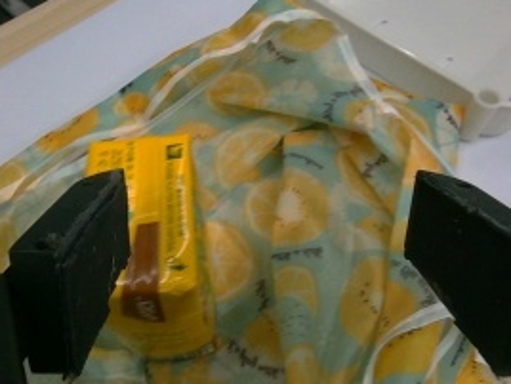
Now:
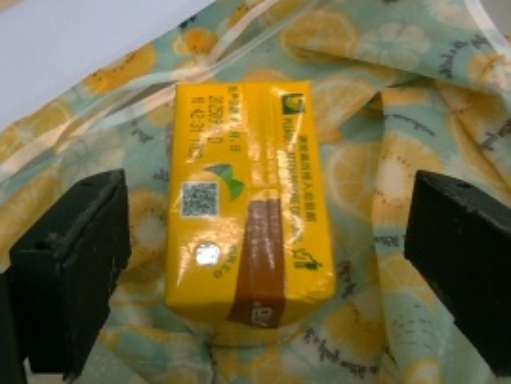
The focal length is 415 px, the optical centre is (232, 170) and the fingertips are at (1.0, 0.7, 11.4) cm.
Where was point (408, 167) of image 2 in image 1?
[301, 195]
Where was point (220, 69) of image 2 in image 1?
[154, 125]
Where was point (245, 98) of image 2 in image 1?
[138, 150]
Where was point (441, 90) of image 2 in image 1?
[332, 131]
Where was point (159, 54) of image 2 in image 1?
[101, 116]
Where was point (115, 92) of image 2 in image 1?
[64, 150]
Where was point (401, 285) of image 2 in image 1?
[287, 290]
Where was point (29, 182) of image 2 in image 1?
out of view
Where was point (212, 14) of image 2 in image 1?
[145, 80]
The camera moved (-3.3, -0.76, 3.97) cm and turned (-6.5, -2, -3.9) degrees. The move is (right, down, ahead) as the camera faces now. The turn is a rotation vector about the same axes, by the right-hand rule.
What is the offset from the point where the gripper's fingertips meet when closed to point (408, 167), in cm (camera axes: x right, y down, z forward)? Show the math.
Same point in image 1: (301, 195)
Lens distortion: small
With the camera's turn undone = (301, 195) rotated by (6.5, 2, 3.9) degrees = (316, 153)
Shift in x = 316 - 408 = -92 px
Pixels from centre = 316 - 232 = 84 px
Depth = (focal length · move right - pixels from centre · move ahead) / shift = (415 · (-3.3) - 84 · 3.97) / (-92) = (-1369.5 - 333.48) / (-92) = -1702.98 / (-92) = 18.5 cm
Right of the camera = (x - centre x) · depth / focal length = (408 - 232) · 18.5 / 415 = 7.8 cm
Down from the camera = (y - centre y) · depth / focal length = (167 - 170) · 18.5 / 415 = -0.1 cm
From the fingertips = (right, down, depth) - fingertips = (7.8, -0.1, 18.5) - (1.0, 0.7, 11.4) = (6.8, -0.8, 7.1) cm
Between the fingers? no
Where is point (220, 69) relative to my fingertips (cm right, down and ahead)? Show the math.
Same point in image 1: (154, 125)
Lens distortion: small
With the camera's turn undone = (154, 125) rotated by (6.5, 2, 3.9) degrees = (172, 72)
Shift in x = 172 - 220 = -48 px
Pixels from centre = 172 - 232 = -60 px
Depth = (focal length · move right - pixels from centre · move ahead) / shift = (415 · (-3.3) - (-60) · 3.97) / (-48) = (-1369.5 - (-238.2)) / (-48) = -1131.3 / (-48) = 23.6 cm
Right of the camera = (x - centre x) · depth / focal length = (220 - 232) · 23.6 / 415 = -0.7 cm
Down from the camera = (y - centre y) · depth / focal length = (69 - 170) · 23.6 / 415 = -5.7 cm
From the fingertips = (right, down, depth) - fingertips = (-0.7, -5.7, 23.6) - (1.0, 0.7, 11.4) = (-1.7, -6.4, 12.2) cm
Between the fingers? no
